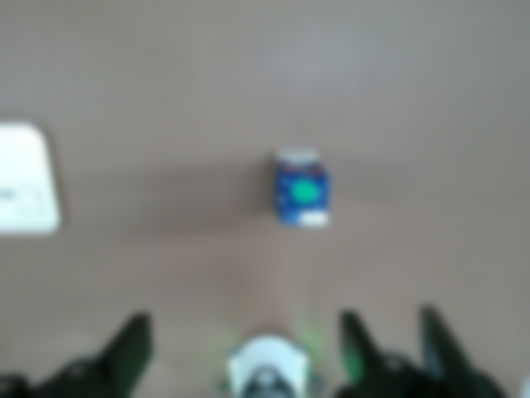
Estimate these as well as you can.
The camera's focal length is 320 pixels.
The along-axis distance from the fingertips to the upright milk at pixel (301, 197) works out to 0.280 metres.
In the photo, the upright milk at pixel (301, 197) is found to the right of the gripper.
